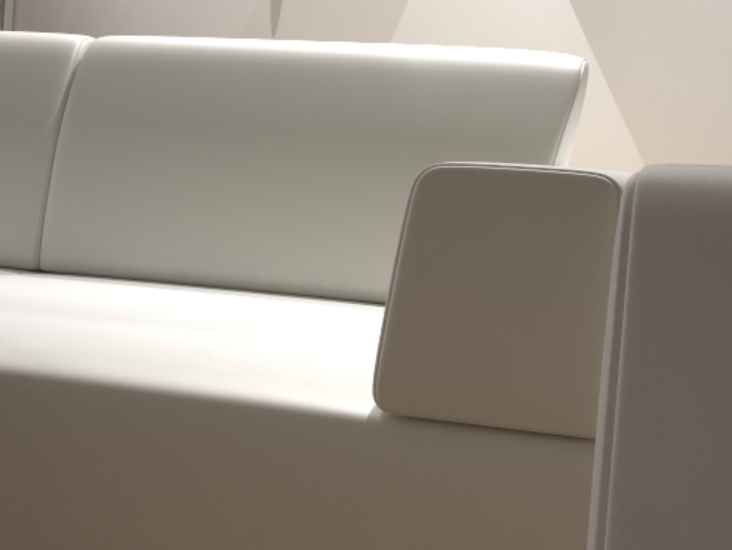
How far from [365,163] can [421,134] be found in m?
0.08

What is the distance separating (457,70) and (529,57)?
0.32 feet

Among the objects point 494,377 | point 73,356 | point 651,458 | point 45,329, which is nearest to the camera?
point 651,458

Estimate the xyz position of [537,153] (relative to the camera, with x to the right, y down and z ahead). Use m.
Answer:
(0.22, -0.15, 1.62)

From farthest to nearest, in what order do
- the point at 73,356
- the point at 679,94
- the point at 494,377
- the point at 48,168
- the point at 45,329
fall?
1. the point at 679,94
2. the point at 48,168
3. the point at 45,329
4. the point at 73,356
5. the point at 494,377

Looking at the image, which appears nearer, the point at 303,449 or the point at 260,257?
the point at 303,449

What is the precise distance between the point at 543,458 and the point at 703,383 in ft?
1.88

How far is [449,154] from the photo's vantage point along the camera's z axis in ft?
5.41

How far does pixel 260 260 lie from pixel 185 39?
362 millimetres

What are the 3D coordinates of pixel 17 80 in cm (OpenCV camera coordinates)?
(-50, -28, 187)

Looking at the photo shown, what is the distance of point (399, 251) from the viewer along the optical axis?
1027mm

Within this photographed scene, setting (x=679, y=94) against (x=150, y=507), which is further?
(x=679, y=94)

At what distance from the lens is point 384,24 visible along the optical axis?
269 cm

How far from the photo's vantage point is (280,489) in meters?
1.06

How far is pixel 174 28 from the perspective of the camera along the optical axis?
3.18 m

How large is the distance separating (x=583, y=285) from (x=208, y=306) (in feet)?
1.98

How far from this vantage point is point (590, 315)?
3.20 ft

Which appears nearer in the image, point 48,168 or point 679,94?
point 48,168

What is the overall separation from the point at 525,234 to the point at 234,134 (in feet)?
2.74

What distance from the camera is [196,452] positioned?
42.6 inches

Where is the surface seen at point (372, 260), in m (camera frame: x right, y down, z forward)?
(0.01, -0.02, 1.66)

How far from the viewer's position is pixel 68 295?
149 centimetres

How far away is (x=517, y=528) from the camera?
1002 millimetres
